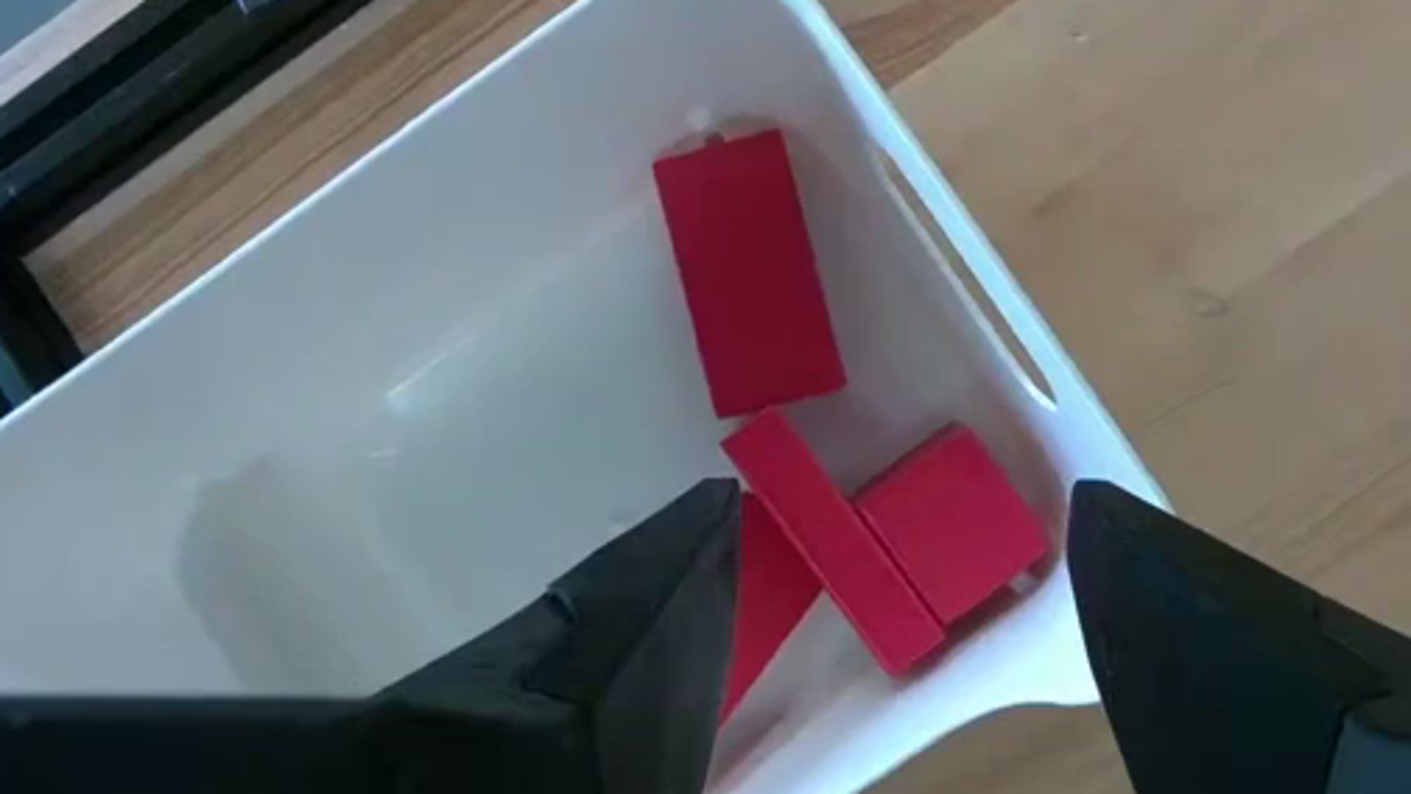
[request] Verify: width of the red block at [739, 239] > 40mm?
[1] No
[2] Yes
[reply] [1]
[request] how long is the thing, the red block at [739, 239]
[1] 39mm
[2] 60mm
[reply] [2]
[request] The white bin at [331, 462] is how far from the red block at [739, 239]?
[1] 118mm
[2] 65mm
[3] 216mm
[4] 35mm
[reply] [1]
